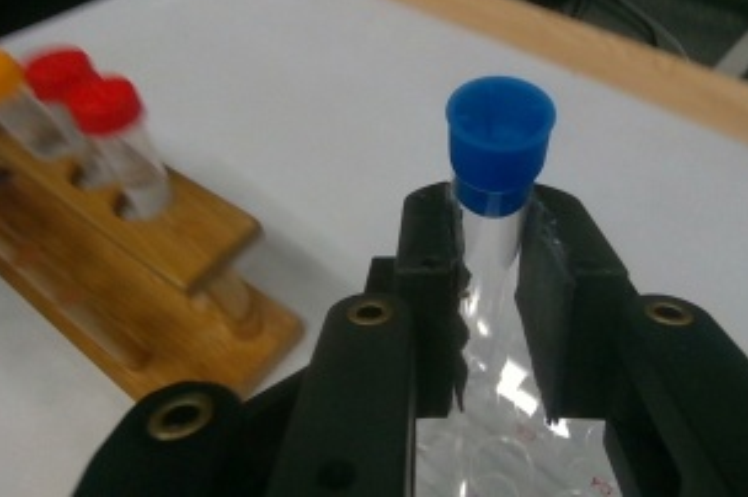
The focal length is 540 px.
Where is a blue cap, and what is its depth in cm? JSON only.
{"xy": [498, 109], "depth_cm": 7.4}
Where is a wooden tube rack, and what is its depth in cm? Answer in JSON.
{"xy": [134, 284], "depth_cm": 26.1}
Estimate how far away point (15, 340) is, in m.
0.26
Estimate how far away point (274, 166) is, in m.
0.34
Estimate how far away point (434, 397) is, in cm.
7.9
